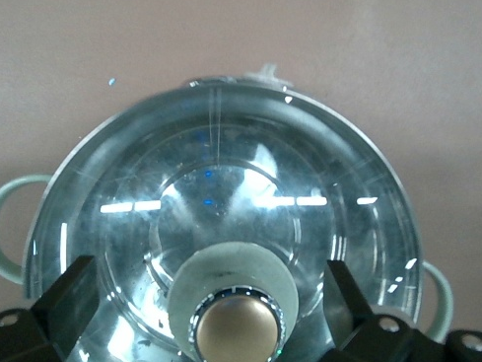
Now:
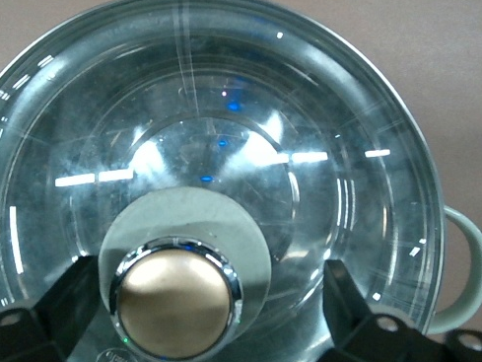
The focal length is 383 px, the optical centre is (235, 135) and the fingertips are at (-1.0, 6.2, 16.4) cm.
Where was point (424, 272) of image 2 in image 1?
[406, 302]
